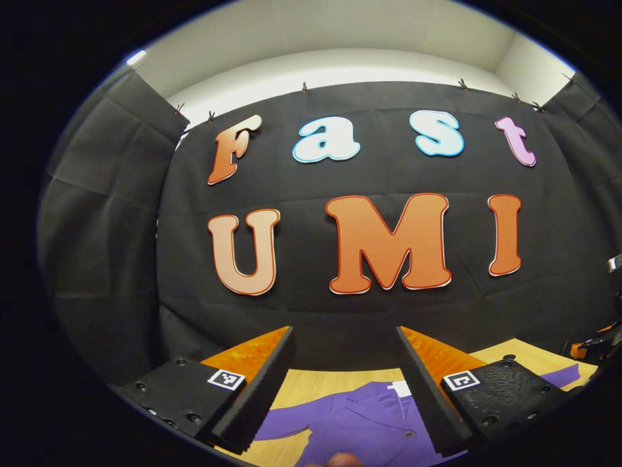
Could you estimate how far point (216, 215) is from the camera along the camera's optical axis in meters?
0.78

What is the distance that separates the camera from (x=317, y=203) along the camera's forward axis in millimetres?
662

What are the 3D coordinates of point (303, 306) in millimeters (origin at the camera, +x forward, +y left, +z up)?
(652, 31, -274)

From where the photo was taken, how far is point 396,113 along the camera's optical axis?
24.65 inches

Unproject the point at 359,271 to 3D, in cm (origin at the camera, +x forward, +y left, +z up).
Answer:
(59.9, -14.5, -13.0)

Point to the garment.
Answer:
(357, 421)

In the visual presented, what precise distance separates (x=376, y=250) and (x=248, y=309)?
0.52 m

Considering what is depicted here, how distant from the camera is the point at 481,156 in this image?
1.700ft

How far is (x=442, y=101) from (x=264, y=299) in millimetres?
1173

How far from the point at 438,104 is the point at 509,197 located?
530 millimetres

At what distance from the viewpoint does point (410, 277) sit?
55.6 cm

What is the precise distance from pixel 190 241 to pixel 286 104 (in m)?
0.80

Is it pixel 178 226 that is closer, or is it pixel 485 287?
pixel 485 287

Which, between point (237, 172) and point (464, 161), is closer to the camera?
point (464, 161)

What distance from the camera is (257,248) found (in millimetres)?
707

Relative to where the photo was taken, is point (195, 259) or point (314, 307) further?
point (195, 259)

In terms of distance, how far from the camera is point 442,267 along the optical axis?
1.729 ft

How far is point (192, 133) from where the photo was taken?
0.90 m
